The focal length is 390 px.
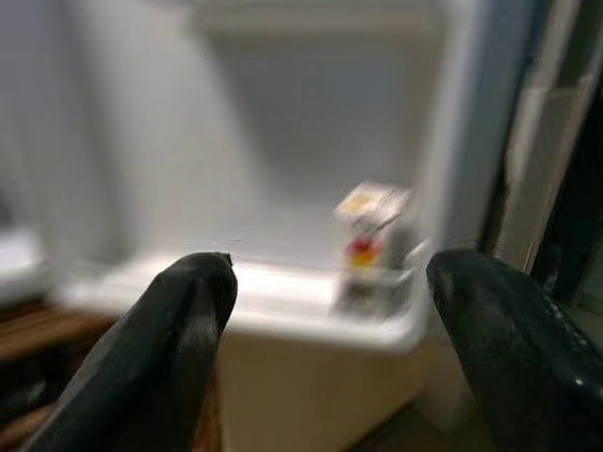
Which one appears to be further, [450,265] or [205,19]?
[205,19]

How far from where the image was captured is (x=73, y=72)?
0.28 meters

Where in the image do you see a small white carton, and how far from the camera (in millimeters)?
(372,232), 231 millimeters

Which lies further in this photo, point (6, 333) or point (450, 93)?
point (6, 333)

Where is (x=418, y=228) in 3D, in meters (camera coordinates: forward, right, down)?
(0.271, 0.080, 0.002)

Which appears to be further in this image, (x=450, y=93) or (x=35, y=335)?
(x=35, y=335)

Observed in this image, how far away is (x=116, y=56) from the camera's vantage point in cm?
27.0

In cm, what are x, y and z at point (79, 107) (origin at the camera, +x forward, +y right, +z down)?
(29.1, -17.2, -9.0)

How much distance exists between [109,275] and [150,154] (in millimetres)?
125

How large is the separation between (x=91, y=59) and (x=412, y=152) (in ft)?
0.77

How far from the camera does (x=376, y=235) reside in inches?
9.04

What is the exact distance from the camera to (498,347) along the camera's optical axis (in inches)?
2.80

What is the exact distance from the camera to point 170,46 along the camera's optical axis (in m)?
0.26

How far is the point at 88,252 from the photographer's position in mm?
345

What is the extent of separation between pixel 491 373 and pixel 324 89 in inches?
8.53

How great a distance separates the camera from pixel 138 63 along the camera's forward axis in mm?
270

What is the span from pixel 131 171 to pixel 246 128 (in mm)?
105

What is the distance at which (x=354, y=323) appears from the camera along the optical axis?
0.27 meters
